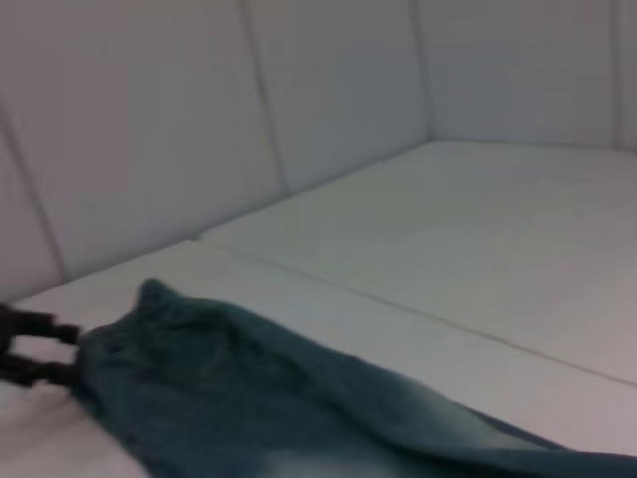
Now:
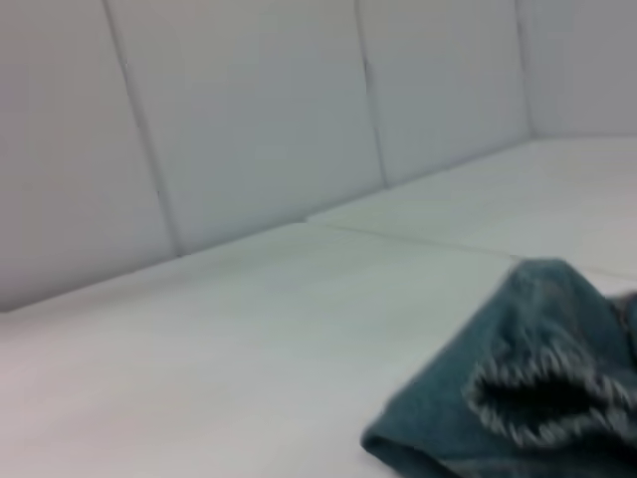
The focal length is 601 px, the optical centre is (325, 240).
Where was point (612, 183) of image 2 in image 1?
[489, 206]
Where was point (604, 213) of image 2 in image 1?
[472, 247]
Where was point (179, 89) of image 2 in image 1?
[56, 109]
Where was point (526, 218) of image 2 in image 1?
[403, 248]
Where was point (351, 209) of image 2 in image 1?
[247, 222]
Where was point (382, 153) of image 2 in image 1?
[280, 163]
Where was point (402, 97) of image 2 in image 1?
[299, 106]
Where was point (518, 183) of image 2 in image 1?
[407, 199]
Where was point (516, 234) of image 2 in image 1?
[389, 269]
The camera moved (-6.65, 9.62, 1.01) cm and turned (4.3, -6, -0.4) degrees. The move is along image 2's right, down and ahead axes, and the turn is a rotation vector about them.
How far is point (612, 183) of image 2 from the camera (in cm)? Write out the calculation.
Same point in image 1: (489, 206)
Lens distortion: small
With the camera's turn undone = (489, 206) rotated by (-4.3, 6, 0.4) degrees = (559, 252)
Shift in y = 252 - 183 = 69 px
Pixels from centre = 252 - 240 = 12 px
Depth = (focal length × move down - pixels from centre × move ahead) / shift = (601 × 9.62 - 12 × 1.01) / 69 = (5781.62 - 12.12) / 69 = 5769.5 / 69 = 83.6 cm
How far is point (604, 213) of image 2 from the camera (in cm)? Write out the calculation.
Same point in image 1: (472, 247)
Lens distortion: small
With the camera's turn undone = (472, 247) rotated by (-4.3, 6, 0.4) degrees = (541, 295)
Shift in y = 295 - 213 = 82 px
Pixels from centre = 295 - 240 = 55 px
Depth = (focal length × move down - pixels from centre × move ahead) / shift = (601 × 9.62 - 55 × 1.01) / 82 = (5781.62 - 55.55) / 82 = 5726.07 / 82 = 69.8 cm
